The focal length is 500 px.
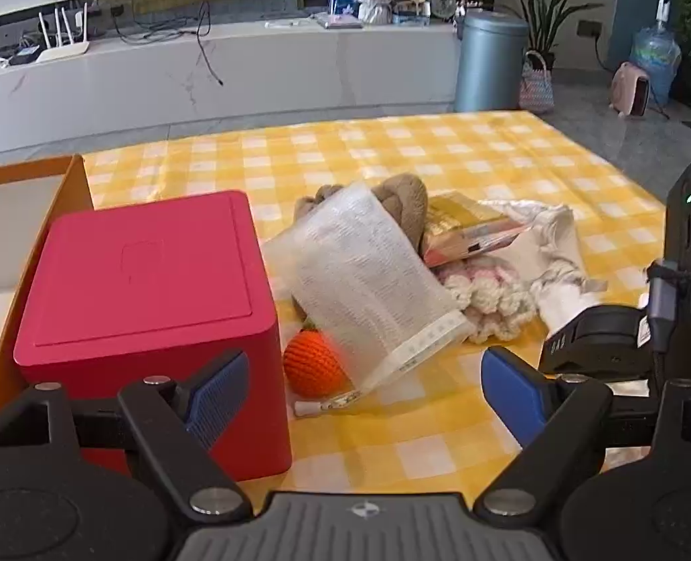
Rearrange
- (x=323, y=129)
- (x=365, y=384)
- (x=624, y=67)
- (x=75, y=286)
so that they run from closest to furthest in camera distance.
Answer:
(x=75, y=286) < (x=365, y=384) < (x=323, y=129) < (x=624, y=67)

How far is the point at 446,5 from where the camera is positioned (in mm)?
1642

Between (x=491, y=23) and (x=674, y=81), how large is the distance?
1.408m

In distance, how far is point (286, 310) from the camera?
1.099ft

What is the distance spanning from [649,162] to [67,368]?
69.77 inches

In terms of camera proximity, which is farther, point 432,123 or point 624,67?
point 624,67

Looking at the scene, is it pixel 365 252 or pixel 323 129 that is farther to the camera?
pixel 323 129

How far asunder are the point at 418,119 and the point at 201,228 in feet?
1.504

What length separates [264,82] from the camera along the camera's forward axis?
1.509m

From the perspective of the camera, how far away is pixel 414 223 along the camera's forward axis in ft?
1.051

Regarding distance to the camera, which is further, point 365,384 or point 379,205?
point 379,205

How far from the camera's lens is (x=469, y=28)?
145.4cm

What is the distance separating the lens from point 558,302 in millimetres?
324

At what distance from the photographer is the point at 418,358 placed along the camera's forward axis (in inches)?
10.56

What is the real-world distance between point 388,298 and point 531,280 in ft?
0.442

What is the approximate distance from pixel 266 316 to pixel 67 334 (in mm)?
77

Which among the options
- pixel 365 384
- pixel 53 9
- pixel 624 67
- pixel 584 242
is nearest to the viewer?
pixel 365 384

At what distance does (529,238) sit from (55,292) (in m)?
0.339

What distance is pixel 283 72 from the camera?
150.6 centimetres

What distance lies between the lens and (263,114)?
5.130 feet

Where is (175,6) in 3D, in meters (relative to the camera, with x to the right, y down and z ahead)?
(-0.600, -0.928, 1.471)

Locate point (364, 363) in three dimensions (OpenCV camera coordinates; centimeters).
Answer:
(1.0, 4.4, 26.6)

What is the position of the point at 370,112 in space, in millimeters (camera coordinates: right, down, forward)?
(82, -563, 1620)
